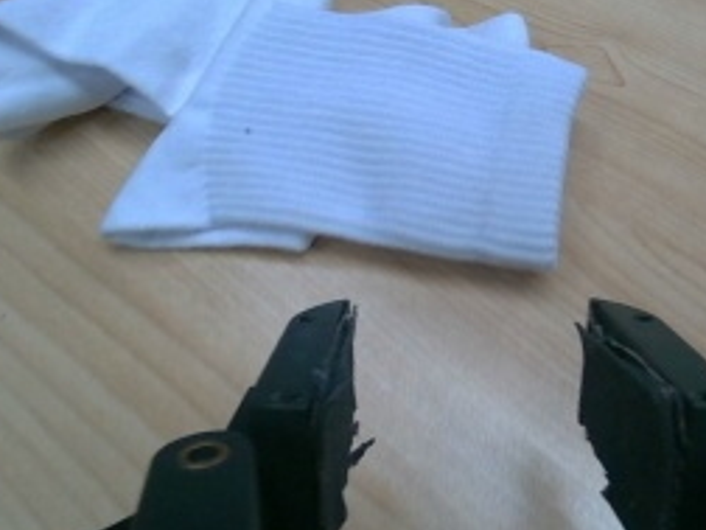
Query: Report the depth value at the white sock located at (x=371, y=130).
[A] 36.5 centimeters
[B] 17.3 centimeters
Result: [B]
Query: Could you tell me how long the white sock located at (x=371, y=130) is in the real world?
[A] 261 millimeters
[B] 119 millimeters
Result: [B]
